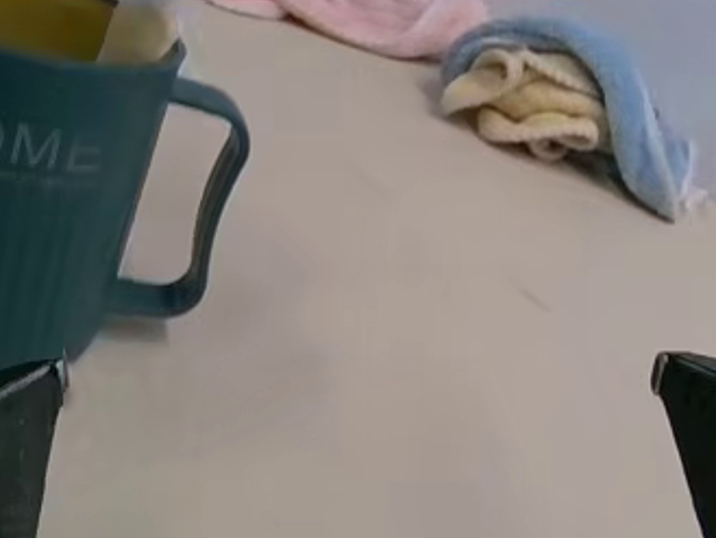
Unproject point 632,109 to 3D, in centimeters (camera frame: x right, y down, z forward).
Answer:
(19.8, -11.4, 63.1)

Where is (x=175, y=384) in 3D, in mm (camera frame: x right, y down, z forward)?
(-57, 36, 264)

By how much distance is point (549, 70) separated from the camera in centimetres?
63.9

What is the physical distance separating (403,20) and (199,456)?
614 millimetres

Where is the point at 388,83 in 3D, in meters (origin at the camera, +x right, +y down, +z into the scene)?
(0.024, -0.146, 0.691)

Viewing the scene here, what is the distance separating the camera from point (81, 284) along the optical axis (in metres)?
0.234

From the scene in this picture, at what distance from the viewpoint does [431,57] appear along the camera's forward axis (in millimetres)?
799

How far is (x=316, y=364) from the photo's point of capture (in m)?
0.302

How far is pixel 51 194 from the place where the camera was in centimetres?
20.8

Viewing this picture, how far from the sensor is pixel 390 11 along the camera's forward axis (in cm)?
78.1

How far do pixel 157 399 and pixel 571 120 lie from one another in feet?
1.498

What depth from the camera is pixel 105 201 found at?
0.222 meters

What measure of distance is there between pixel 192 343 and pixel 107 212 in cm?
7.4

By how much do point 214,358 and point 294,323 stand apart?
44mm

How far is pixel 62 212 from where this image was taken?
0.213 metres

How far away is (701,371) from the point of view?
9.3cm
